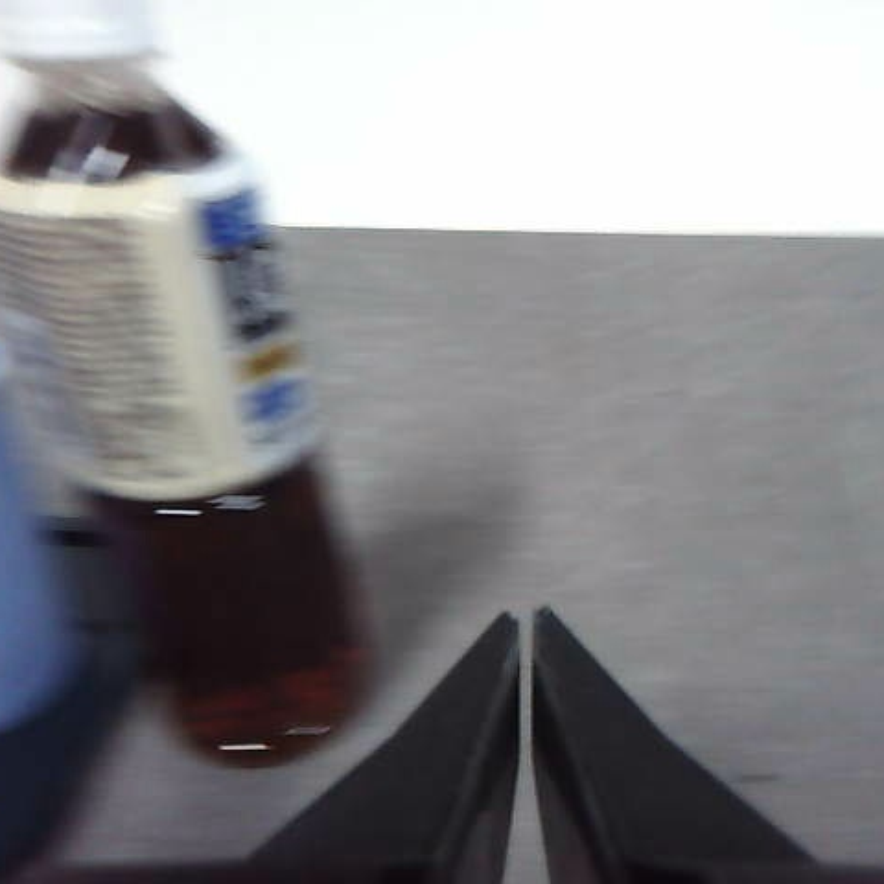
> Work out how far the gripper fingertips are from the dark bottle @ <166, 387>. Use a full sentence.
The straight-line distance between the gripper tips and the dark bottle @ <166, 387> is 11.1 centimetres.
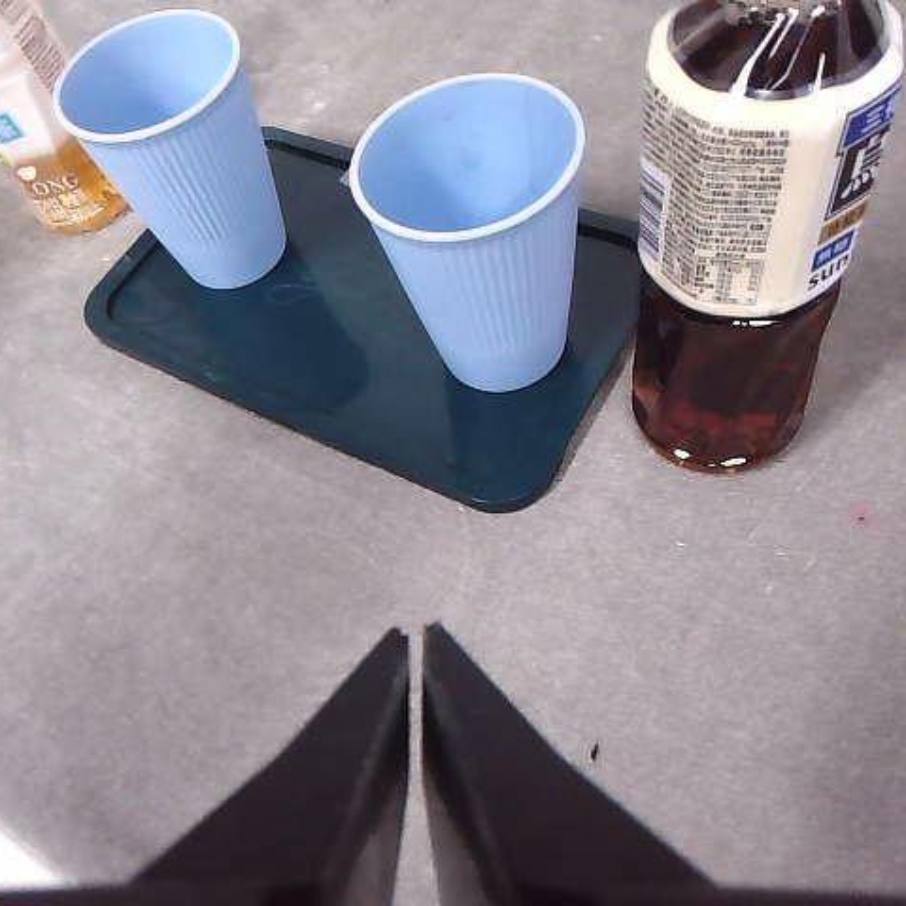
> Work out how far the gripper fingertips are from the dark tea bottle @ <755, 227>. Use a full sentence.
The straight-line distance between the gripper tips and the dark tea bottle @ <755, 227> is 16.4 centimetres.
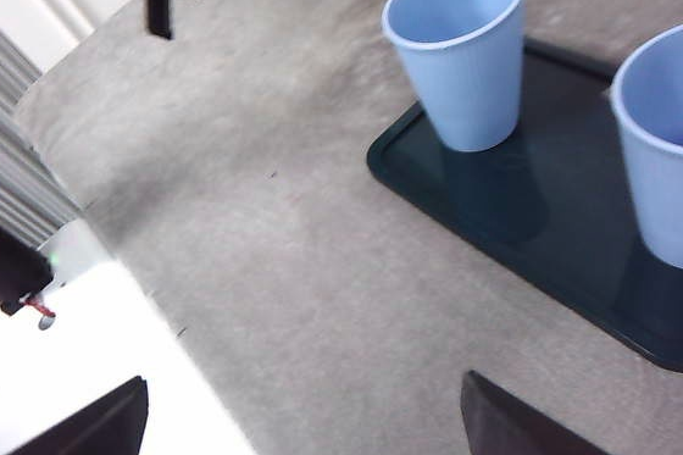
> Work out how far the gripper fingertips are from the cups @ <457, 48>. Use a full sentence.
The straight-line distance between the gripper tips and the cups @ <457, 48> is 25.3 centimetres.
